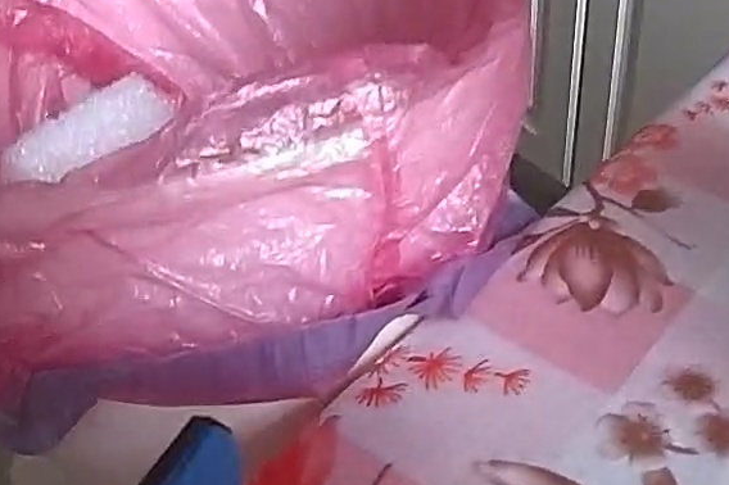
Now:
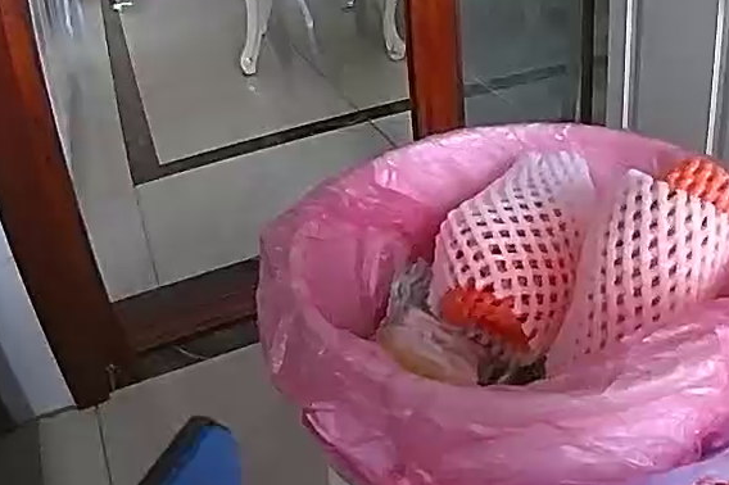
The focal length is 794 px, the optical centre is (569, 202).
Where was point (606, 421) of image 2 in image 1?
[181, 236]
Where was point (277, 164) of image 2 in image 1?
hidden
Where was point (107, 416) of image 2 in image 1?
out of view
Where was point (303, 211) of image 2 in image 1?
out of view
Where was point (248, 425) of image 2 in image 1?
hidden
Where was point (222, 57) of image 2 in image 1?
out of view
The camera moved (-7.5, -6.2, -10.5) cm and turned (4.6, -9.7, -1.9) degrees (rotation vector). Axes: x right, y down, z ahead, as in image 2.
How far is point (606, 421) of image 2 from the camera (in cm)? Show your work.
In image 1: (181, 236)
Lens distortion: too large to triangulate
Estimated depth ≈ 28.6 cm
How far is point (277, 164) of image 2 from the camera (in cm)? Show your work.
In image 1: hidden, so can't triangulate
Estimated depth ≈ 188.3 cm
